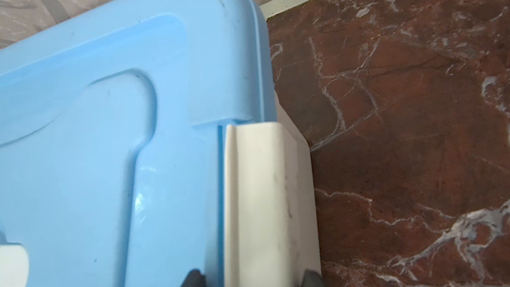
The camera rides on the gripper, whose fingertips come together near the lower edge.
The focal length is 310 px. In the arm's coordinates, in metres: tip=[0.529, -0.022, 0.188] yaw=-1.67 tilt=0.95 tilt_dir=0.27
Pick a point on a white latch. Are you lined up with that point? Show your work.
White latch: pixel (263, 192)
Where the gripper would land if it went straight down: (246, 284)
Offset right in the image: about 0.009 m
Offset up in the image: about 0.024 m
Image right, in the arm's axes = (cos(yaw), sin(yaw)) = (cos(-1.67), sin(-1.67)) = (-0.099, -0.995)
Image up, in the arm's axes = (-sin(yaw), cos(yaw)) = (0.995, -0.099)
Move = offset right * image right + offset up * image up = 0.009 * (-0.099, -0.995) + 0.024 * (0.995, -0.099) = (0.023, -0.011) m
Goal = tip + move = (0.529, -0.022) + (0.023, -0.011) = (0.552, -0.033) m
Length of the move = sqrt(0.023^2 + (-0.011)^2) = 0.025 m
Lined up (within 0.02 m)? 0.025 >= 0.02, so no
